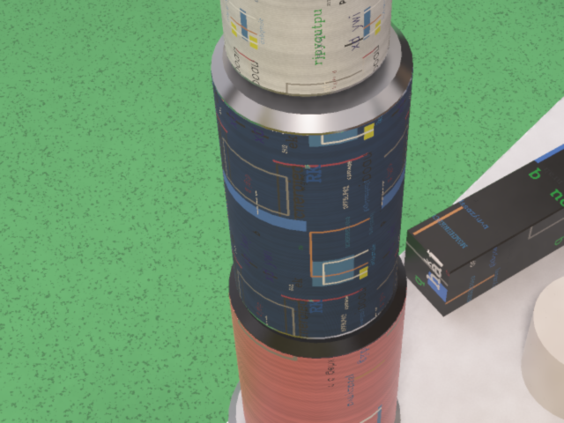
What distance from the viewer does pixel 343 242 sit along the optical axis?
0.370 metres

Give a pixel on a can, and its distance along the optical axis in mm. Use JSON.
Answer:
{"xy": [315, 194], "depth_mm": 348}

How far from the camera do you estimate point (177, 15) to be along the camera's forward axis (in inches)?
74.90

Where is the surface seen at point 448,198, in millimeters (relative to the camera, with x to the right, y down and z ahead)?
(250, -19, 1602)

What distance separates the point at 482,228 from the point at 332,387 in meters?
0.184

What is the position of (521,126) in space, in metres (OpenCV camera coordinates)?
(0.381, -0.135, 1.695)

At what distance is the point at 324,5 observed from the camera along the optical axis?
0.982 feet

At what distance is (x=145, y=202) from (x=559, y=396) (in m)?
1.138

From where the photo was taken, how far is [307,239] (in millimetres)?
366

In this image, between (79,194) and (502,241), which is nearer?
(502,241)

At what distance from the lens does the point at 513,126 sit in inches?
66.74

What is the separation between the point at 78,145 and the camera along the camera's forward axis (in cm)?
170.1

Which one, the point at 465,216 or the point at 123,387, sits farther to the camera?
the point at 123,387

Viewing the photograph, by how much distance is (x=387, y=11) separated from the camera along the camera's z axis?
1.051ft

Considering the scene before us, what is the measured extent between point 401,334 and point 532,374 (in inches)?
5.28

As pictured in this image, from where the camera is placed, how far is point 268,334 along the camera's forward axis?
422mm

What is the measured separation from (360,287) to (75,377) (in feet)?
3.575

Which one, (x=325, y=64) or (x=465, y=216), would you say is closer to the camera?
(x=325, y=64)
